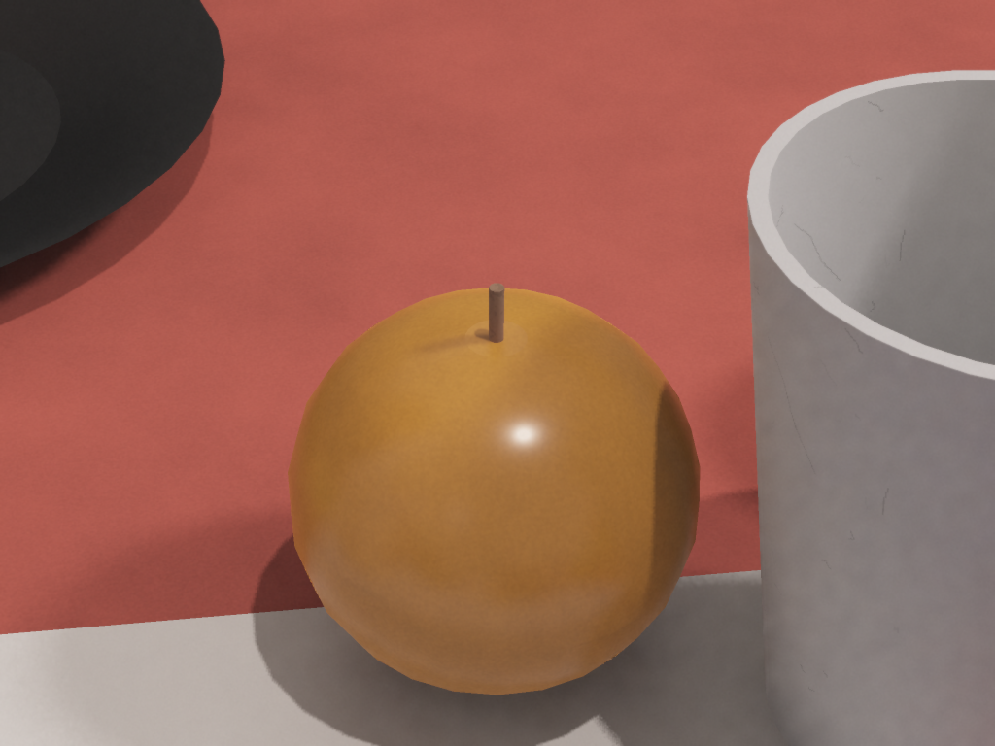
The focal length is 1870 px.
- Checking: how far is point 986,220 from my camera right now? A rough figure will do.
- 0.31 m
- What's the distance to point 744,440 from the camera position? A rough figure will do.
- 0.39 m
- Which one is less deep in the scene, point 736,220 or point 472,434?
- point 472,434
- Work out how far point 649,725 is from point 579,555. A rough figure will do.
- 0.05 m
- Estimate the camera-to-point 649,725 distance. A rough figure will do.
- 0.33 m
